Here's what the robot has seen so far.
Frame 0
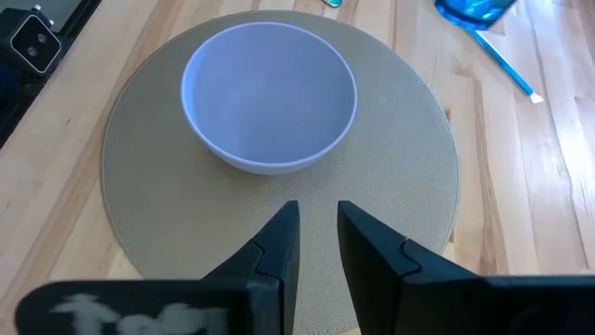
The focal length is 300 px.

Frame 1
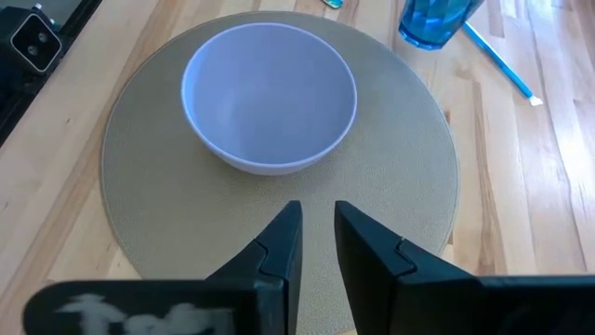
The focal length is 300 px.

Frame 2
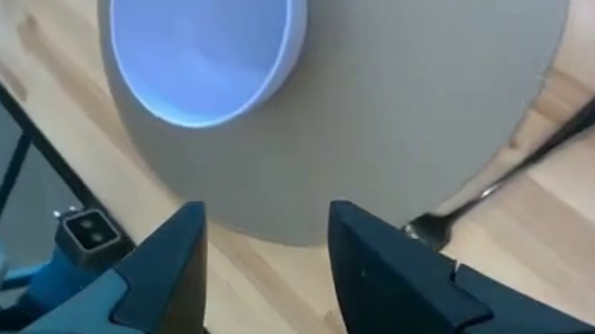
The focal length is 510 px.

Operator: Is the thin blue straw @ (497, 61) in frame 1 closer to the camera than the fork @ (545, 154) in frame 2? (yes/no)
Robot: no
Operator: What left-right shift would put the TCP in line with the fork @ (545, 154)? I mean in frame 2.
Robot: 6.7 in to the right
